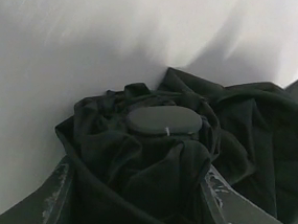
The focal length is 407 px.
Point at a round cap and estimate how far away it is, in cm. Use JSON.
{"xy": [164, 119], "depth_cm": 13.6}
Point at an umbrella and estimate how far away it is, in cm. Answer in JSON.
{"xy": [151, 179], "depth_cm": 11.9}
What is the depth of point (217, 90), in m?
0.17
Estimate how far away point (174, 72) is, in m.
0.17
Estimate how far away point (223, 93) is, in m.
0.17
